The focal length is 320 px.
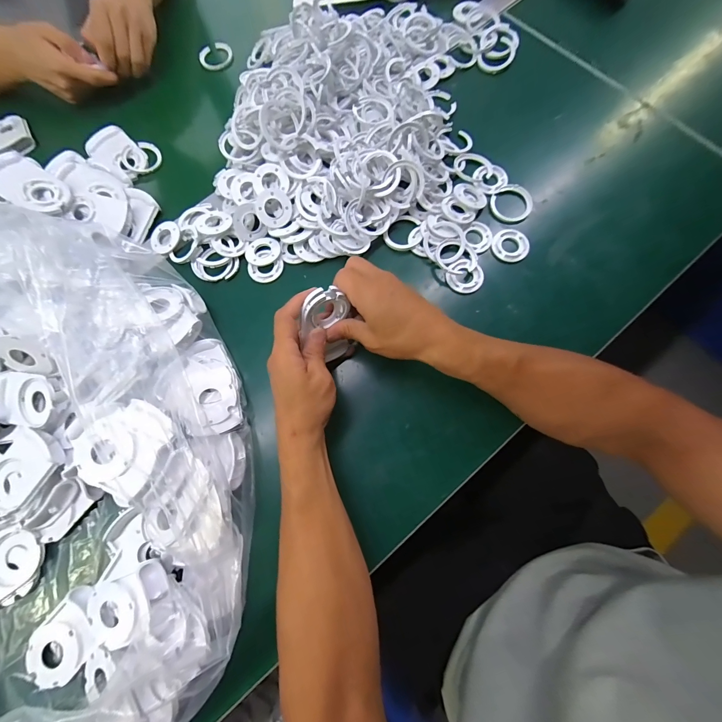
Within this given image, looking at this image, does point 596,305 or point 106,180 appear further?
point 106,180

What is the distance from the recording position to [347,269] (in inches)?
12.73

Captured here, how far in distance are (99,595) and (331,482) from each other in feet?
0.796

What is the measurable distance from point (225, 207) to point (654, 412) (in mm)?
519

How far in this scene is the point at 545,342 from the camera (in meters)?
0.381

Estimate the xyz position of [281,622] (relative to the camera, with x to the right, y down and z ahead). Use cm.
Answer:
(-6.5, 21.6, 26.8)

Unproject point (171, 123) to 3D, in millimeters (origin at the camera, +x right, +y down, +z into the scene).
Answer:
(-371, -463, 633)

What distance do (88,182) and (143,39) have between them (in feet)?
0.776

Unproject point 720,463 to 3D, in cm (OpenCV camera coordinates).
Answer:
(26.8, 7.6, 24.2)

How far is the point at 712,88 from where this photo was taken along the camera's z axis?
73.0 cm

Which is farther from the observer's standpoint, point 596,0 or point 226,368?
point 596,0

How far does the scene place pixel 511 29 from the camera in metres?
0.472

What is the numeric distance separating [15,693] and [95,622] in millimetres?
113

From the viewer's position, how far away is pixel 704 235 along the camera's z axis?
39.0 cm

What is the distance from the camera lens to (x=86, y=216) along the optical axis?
1.361 ft

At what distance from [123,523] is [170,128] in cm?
70.6

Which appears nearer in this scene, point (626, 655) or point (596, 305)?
point (626, 655)

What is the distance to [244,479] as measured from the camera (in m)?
0.346

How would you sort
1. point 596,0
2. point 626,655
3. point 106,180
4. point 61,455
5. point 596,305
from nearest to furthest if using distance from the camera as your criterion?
point 626,655, point 61,455, point 596,305, point 106,180, point 596,0

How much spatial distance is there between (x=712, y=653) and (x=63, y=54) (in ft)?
2.946

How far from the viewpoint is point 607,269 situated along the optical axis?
0.394 meters

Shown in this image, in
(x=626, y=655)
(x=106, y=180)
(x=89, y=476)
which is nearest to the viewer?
(x=626, y=655)

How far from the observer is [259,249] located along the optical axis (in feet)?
1.343
